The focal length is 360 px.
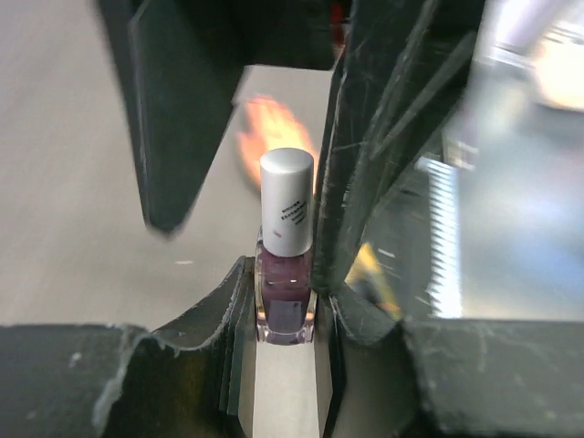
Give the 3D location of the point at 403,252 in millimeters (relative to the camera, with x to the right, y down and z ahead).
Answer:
(136, 39, 440)

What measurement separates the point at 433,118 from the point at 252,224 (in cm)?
32.8

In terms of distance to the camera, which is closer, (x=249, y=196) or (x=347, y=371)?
(x=347, y=371)

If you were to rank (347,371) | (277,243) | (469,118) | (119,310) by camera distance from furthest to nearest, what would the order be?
(469,118) > (119,310) > (277,243) > (347,371)

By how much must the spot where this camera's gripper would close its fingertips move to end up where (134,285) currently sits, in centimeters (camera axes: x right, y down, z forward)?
(-15.7, 4.7, 21.3)

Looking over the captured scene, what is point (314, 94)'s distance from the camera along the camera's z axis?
0.53 m

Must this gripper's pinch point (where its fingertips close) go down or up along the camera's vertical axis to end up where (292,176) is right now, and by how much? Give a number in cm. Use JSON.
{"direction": "up", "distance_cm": 3.0}

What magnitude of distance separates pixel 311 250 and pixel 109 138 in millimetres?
404

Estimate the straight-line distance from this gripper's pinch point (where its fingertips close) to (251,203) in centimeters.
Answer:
28.7

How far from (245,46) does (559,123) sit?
687mm

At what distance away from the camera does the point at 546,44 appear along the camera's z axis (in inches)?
25.48

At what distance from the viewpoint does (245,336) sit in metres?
0.10

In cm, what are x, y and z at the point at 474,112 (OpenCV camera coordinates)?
(29.8, -17.7, 58.1)

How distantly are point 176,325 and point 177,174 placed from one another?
0.05 meters

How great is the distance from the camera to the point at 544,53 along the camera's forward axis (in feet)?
2.13

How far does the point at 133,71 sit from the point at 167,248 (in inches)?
12.25

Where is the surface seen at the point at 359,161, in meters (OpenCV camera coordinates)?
(0.015, -0.014, 0.083)

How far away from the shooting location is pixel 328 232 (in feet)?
0.30

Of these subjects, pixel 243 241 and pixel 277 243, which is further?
pixel 243 241

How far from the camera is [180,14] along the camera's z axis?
0.10 meters

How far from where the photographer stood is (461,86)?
0.10 metres

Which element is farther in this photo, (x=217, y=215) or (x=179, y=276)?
(x=217, y=215)

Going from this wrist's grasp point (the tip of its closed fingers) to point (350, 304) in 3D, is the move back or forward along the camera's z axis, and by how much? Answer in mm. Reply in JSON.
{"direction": "back", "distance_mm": 56}

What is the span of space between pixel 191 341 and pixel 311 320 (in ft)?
0.19

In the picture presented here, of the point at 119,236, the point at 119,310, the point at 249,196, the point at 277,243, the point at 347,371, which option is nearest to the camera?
the point at 347,371

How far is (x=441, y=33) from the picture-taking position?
8.8cm

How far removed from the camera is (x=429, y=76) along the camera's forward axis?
3.49 inches
